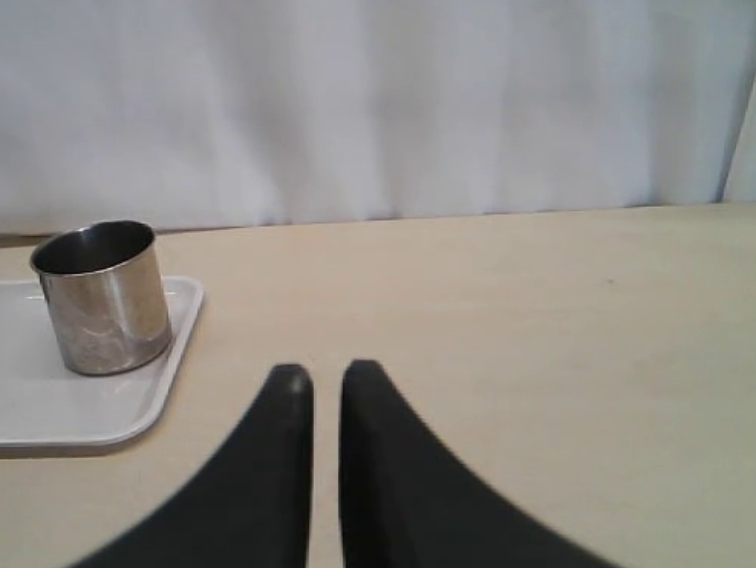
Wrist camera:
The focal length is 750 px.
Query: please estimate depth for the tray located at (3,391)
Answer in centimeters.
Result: 50.7 cm
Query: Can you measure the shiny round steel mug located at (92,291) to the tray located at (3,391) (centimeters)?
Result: 9.5 cm
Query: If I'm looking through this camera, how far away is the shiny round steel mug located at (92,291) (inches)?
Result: 19.2 in
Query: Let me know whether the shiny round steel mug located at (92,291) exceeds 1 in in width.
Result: Yes
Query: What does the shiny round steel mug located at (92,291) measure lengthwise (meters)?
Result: 0.110 m
